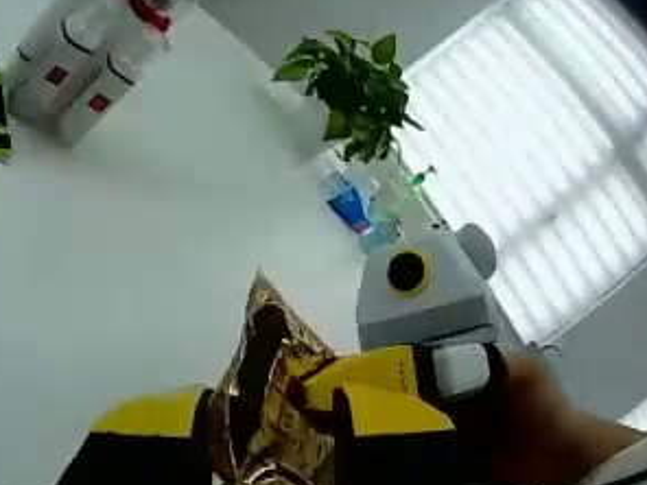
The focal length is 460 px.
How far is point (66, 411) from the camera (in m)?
0.21
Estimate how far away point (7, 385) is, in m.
0.19
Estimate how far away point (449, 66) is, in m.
2.47
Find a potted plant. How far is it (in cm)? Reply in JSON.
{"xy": [350, 73], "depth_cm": 109.4}
